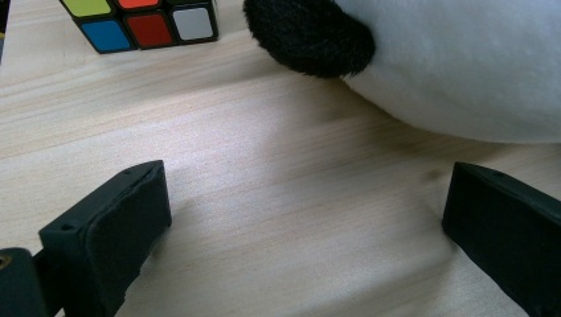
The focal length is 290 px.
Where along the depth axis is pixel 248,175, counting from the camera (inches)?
It's 4.2 in away.

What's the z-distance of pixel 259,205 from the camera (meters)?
Maybe 0.101 m.

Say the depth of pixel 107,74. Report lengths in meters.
0.125 m or so.

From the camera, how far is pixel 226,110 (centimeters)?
Looks like 11.8 cm.

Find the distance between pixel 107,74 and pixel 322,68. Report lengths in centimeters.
About 10.6 cm.

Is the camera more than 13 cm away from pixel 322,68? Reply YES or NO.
NO

